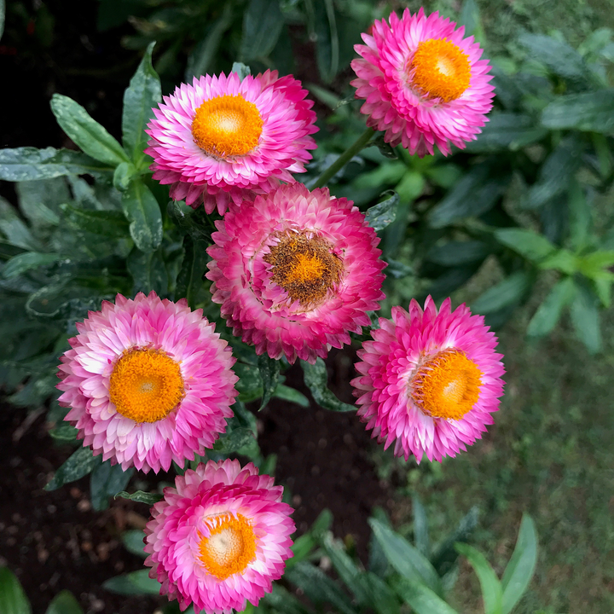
In the real world, how wide is the flower stem near x=344, y=158? 0.3 centimeters.
width of the pink strawflower near x=147, y=382? 4.9 centimeters.
How wide do my fingers need to spread to hold the yellow flower disc near x=304, y=268? 1.9 centimeters.
